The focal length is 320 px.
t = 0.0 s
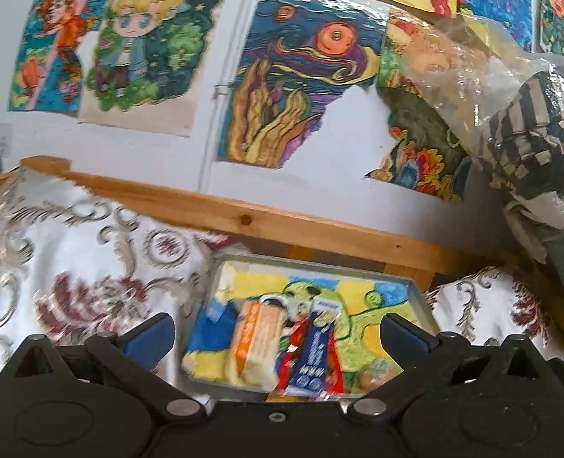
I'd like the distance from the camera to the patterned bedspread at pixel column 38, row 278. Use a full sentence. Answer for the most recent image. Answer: The estimated depth of the patterned bedspread at pixel column 38, row 278 from the camera is 27.0 centimetres.
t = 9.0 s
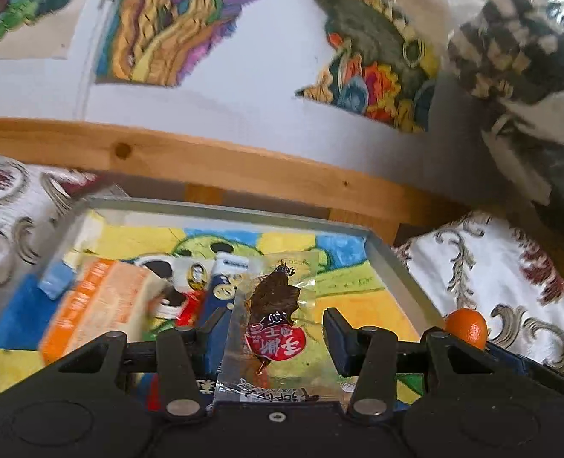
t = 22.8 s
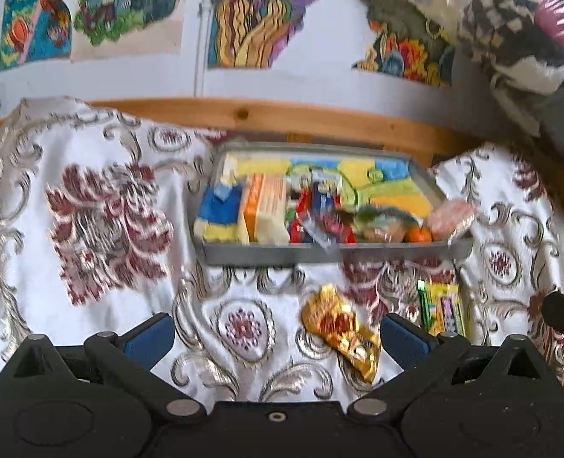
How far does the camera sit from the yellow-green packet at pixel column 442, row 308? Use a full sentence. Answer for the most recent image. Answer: From the lens, the yellow-green packet at pixel column 442, row 308 is about 32.9 centimetres away.
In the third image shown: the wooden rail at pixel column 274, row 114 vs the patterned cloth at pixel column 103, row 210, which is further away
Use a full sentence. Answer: For the wooden rail at pixel column 274, row 114 versus the patterned cloth at pixel column 103, row 210, the deeper object is the wooden rail.
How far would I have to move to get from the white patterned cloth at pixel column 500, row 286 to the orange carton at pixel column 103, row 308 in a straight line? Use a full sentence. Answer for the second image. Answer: From the white patterned cloth at pixel column 500, row 286 to the orange carton at pixel column 103, row 308 it is 37.6 centimetres.
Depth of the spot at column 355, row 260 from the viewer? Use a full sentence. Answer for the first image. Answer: The range from the camera to the spot at column 355, row 260 is 57.4 centimetres.
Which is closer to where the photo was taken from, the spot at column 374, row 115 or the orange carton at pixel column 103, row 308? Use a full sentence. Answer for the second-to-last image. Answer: For the spot at column 374, row 115 versus the orange carton at pixel column 103, row 308, closer to the camera is the orange carton at pixel column 103, row 308.
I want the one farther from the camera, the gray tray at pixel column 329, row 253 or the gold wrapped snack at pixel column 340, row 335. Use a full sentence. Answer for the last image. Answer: In terms of distance to the camera, between the gray tray at pixel column 329, row 253 and the gold wrapped snack at pixel column 340, row 335 the larger belongs to the gray tray.
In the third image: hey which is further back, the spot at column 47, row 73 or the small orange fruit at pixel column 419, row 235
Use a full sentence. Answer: Checking the spot at column 47, row 73 against the small orange fruit at pixel column 419, row 235, the farther from the camera turns out to be the spot at column 47, row 73.
